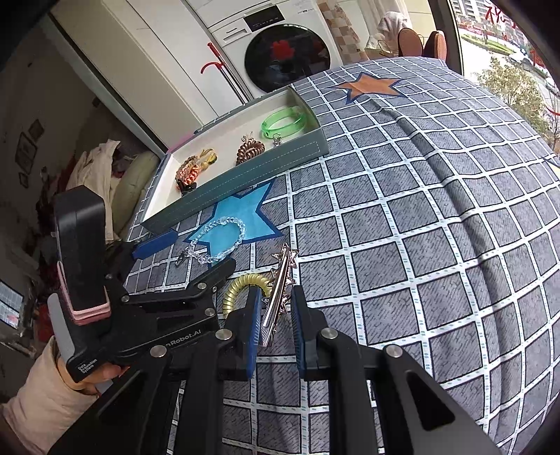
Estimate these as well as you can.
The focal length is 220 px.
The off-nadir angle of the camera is 42°.
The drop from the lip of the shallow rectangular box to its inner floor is 3.0 centimeters.
